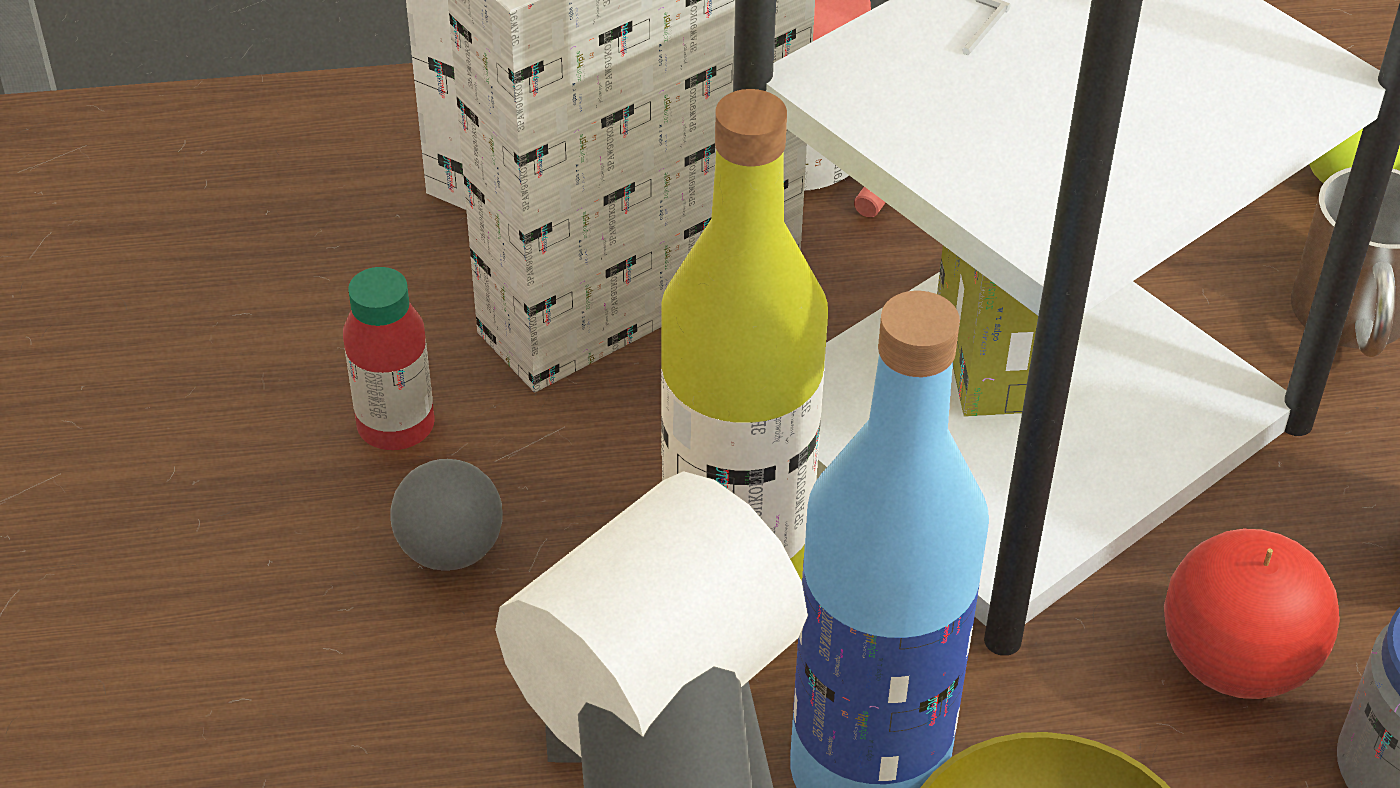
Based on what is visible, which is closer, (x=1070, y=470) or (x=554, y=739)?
(x=554, y=739)

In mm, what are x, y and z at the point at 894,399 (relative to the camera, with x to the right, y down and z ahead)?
(75, 2, 873)

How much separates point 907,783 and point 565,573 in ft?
1.297

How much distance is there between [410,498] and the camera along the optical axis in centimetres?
112.2

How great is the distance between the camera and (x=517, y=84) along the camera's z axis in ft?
3.555

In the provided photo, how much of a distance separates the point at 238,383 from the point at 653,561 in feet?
2.041

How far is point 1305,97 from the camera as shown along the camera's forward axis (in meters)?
1.049

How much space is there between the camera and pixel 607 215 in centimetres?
118.6

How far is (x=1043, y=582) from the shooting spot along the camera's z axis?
1132 mm

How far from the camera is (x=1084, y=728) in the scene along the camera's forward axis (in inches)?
43.02

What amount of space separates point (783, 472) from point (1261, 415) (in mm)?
305

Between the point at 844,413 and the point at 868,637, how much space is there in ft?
0.918

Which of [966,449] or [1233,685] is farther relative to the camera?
[966,449]

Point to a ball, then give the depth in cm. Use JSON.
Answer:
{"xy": [446, 514], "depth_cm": 111.6}

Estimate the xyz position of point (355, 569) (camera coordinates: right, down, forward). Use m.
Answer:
(-0.177, 0.090, 1.156)

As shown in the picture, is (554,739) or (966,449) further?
(966,449)

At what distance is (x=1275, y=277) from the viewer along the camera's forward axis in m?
1.310

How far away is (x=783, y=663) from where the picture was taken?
1118 mm
